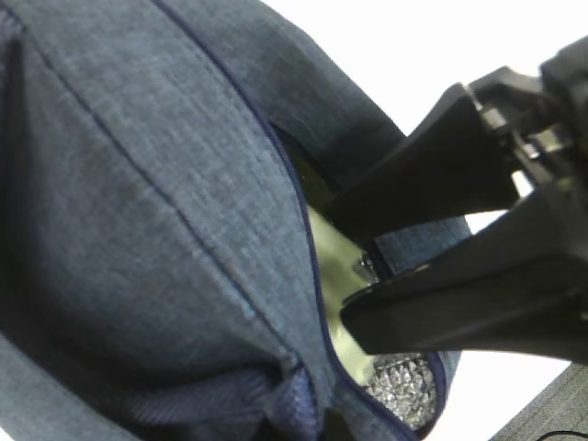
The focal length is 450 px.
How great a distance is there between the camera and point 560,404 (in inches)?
50.84

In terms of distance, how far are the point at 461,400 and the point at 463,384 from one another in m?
0.01

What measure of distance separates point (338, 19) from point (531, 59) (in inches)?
8.52

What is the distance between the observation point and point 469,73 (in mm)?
439

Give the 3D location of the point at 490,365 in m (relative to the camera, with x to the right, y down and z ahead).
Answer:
(0.162, 0.131, 0.376)

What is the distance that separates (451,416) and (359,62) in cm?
30.3

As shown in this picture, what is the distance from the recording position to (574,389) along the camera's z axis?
131.9 centimetres

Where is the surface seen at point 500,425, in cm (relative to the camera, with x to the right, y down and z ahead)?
(16.5, 17.6, 36.5)

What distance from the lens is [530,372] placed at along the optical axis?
38.4 centimetres

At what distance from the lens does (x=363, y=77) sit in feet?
1.32

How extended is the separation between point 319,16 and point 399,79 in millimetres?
90

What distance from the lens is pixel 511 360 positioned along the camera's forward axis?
0.38 meters

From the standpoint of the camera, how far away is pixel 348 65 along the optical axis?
399 mm

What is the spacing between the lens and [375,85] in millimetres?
405

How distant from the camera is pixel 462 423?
0.36 m

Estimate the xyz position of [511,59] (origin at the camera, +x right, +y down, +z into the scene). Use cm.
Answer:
(22.0, -14.8, 46.1)
